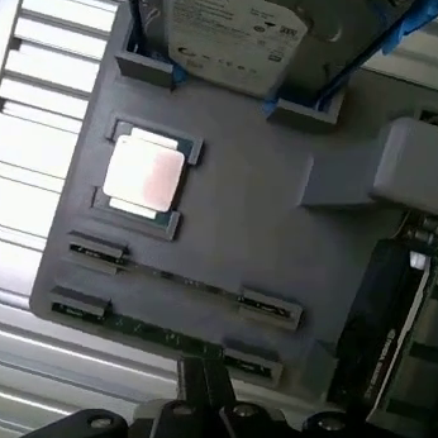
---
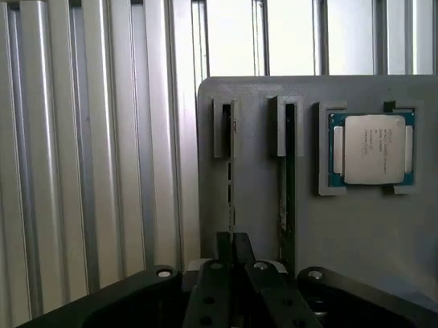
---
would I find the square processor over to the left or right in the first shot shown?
Left.

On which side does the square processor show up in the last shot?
Right.

